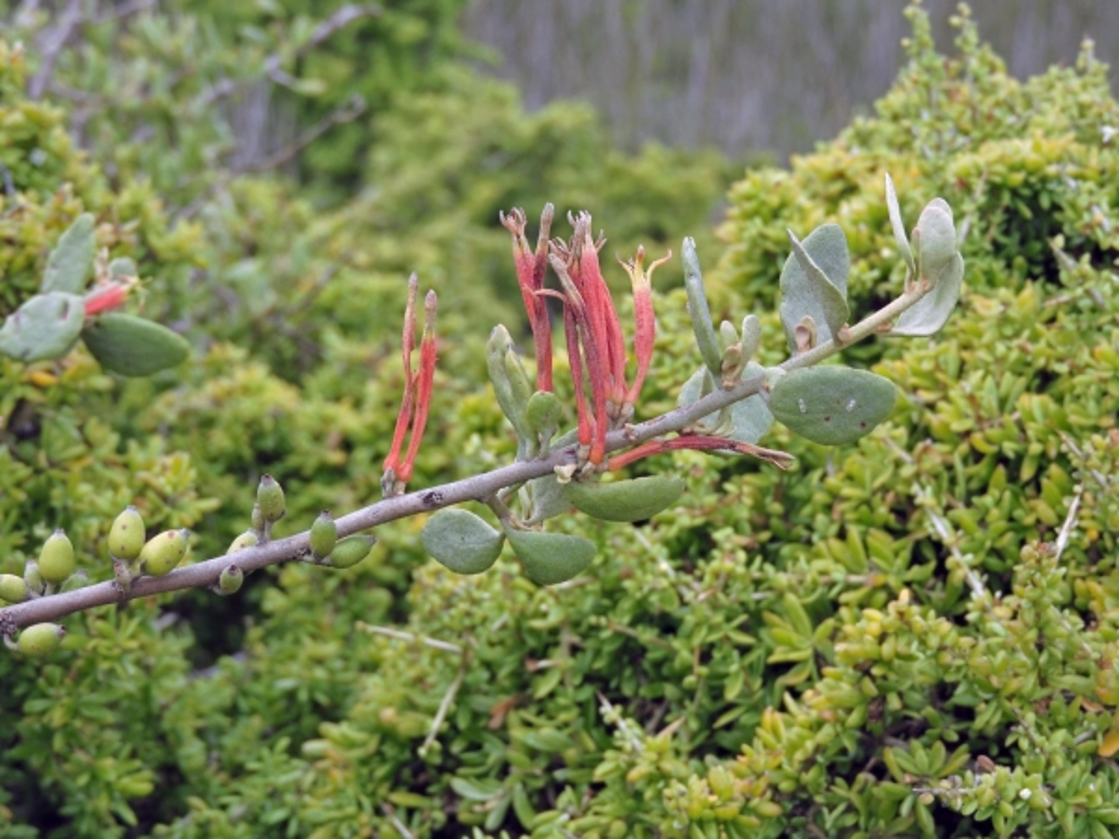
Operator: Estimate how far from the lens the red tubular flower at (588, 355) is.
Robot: 0.357 m
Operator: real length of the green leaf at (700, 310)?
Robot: 0.027 m
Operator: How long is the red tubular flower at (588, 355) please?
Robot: 0.040 m
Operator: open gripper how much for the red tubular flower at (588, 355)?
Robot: 0.006 m
